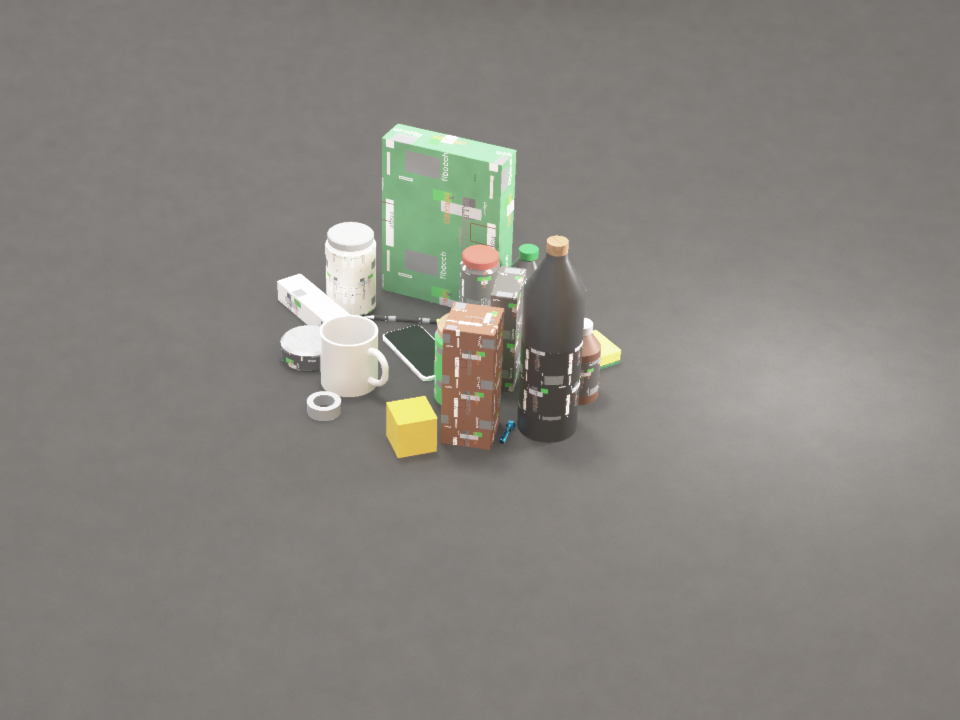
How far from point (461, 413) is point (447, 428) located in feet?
0.117

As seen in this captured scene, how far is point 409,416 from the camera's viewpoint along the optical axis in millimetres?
2562

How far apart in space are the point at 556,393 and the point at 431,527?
11.01 inches

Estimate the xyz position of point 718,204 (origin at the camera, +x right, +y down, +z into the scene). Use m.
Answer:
(0.429, -0.279, 3.241)

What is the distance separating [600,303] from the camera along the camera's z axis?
9.662 feet

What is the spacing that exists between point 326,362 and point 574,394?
1.240ft

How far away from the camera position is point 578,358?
2.562 m

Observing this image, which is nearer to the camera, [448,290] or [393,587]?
[393,587]

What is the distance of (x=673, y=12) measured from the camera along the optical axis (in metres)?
3.983

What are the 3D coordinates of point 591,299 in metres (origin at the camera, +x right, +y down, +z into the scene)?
(0.183, -0.099, 2.955)

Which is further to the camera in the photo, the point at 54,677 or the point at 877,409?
the point at 877,409

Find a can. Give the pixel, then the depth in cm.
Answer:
(302, 348), 274.3 cm

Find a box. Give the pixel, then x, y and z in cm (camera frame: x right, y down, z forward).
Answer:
(512, 307), at (4.8, -7.7, 264.0)

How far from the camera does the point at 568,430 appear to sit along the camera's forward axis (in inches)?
103.12

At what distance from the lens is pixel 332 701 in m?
2.163

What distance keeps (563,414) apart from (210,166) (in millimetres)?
1036

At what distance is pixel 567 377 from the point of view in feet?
8.405

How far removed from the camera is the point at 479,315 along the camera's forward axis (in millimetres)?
2532
